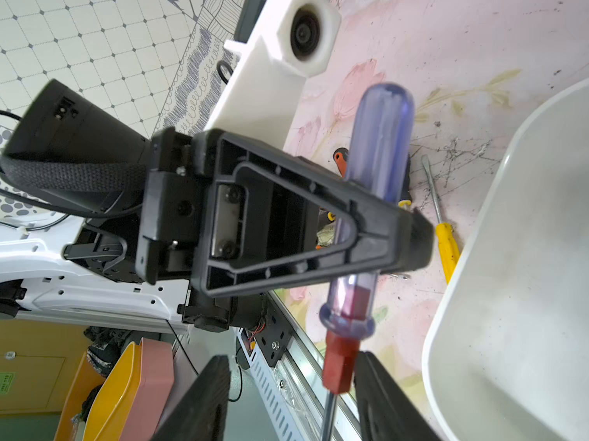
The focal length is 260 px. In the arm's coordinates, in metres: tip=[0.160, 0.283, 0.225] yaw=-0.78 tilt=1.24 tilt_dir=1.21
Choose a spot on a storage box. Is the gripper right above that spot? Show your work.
Storage box: pixel (565, 253)
Spot straight below the gripper: (495, 387)
Offset right in the picture: about 0.078 m
Offset up in the picture: about 0.080 m
Picture right, in the arm's axes = (cos(yaw), sin(yaw)) = (cos(-0.78), sin(-0.78)) = (0.711, -0.703)
Picture up, in the arm's axes = (-sin(yaw), cos(yaw)) = (0.703, 0.711)
Move = offset right * picture right + offset up * picture up = 0.078 * (0.711, -0.703) + 0.080 * (0.703, 0.711) = (0.112, 0.002) m
Target = tip + move = (0.160, 0.283) + (0.112, 0.002) = (0.272, 0.285) m
Distance to move = sqrt(0.112^2 + 0.002^2) = 0.112 m
Lined up (within 0.02 m)? 0.112 >= 0.02, so no
